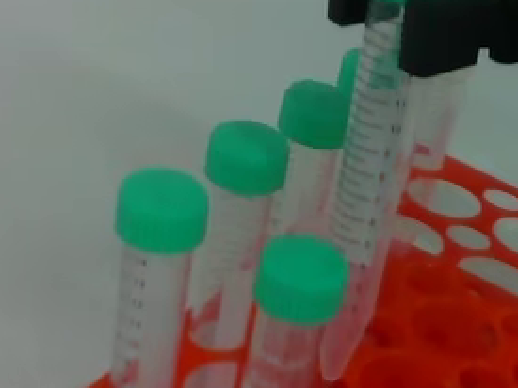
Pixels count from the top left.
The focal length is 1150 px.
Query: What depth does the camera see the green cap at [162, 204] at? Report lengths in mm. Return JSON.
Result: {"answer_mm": 258}
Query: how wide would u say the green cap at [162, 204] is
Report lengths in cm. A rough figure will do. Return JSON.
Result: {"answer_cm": 2}
